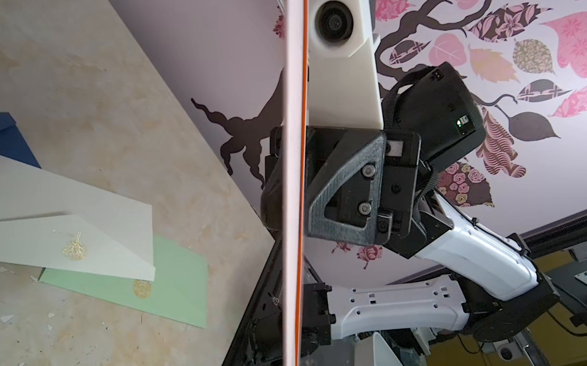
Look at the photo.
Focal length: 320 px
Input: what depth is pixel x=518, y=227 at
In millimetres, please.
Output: 721
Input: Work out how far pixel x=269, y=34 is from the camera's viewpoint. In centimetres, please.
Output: 67.6
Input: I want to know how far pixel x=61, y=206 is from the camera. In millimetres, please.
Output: 356
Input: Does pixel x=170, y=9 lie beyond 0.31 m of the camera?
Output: Yes.
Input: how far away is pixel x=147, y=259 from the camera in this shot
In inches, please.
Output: 16.4
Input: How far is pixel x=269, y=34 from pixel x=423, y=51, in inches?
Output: 11.9
